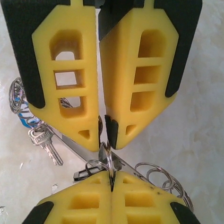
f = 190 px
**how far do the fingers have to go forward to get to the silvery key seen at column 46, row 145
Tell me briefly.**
Roughly 105mm ahead of the tips.

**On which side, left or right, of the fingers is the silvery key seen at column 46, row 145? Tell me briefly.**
Left, that's it.

